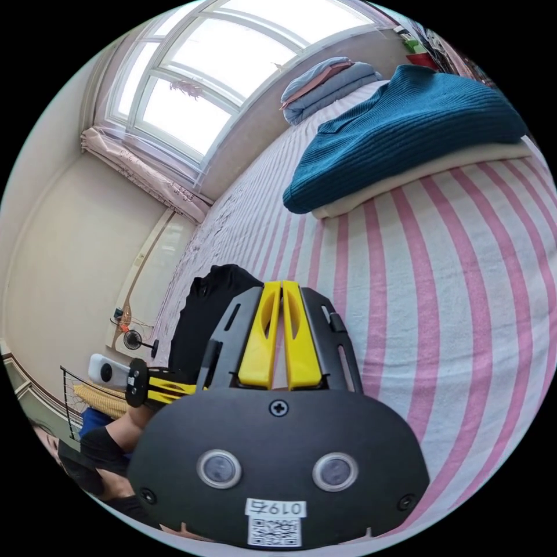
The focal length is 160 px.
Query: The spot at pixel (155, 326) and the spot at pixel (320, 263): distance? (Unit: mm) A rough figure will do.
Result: about 2214 mm
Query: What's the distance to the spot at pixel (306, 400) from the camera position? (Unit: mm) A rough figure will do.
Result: about 47 mm
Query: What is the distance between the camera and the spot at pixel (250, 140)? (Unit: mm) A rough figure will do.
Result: about 1310 mm
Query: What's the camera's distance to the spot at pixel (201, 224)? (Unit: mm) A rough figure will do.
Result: about 2148 mm
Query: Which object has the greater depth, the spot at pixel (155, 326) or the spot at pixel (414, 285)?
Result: the spot at pixel (155, 326)
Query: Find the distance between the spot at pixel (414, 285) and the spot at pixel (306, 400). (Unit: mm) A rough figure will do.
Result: about 121 mm
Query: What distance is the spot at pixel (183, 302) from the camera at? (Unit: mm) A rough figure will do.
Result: about 927 mm
